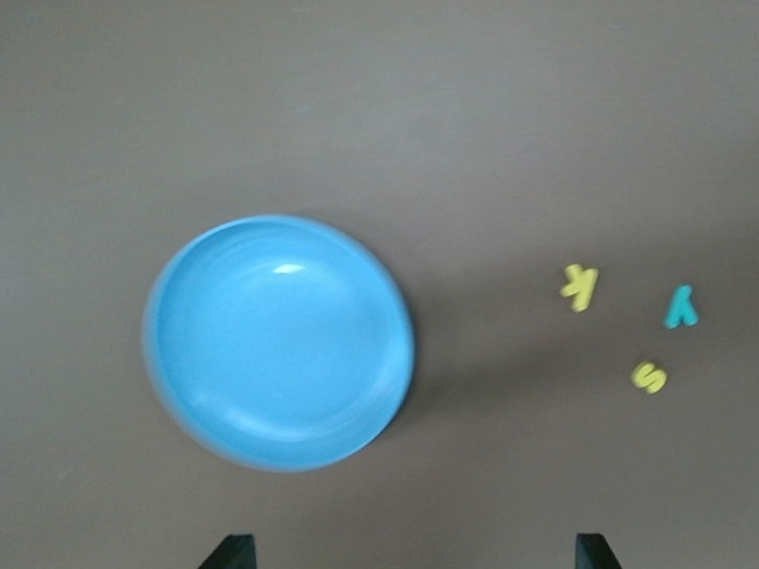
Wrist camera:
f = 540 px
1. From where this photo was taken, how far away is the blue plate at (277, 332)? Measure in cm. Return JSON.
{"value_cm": 42.2}
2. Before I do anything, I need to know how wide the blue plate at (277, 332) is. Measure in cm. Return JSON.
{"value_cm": 19.8}
